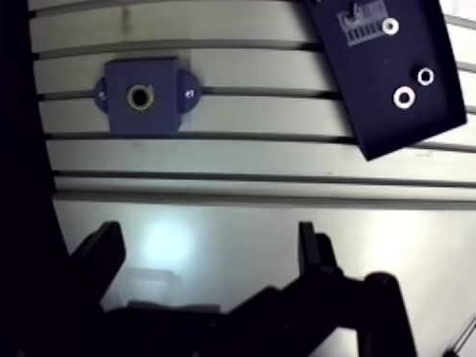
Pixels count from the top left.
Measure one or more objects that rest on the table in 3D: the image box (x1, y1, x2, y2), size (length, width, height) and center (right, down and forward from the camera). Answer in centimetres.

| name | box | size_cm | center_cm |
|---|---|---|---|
| purple block | [95, 58, 200, 135] | [11.4, 7.6, 2.7] | [-9.7, -8.6, 36.2] |

